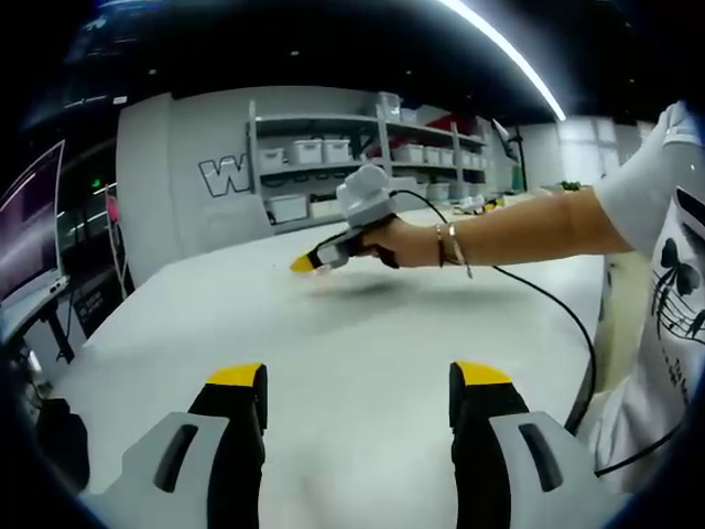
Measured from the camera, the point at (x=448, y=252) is 11.1 in away.
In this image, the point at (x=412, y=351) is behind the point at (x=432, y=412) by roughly 2.8 in.
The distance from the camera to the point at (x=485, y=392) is 2.9 in.
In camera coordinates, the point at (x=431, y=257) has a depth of 11.7 in.
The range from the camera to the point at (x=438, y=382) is 6.3 in.
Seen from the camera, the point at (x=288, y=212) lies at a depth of 107.4 in.
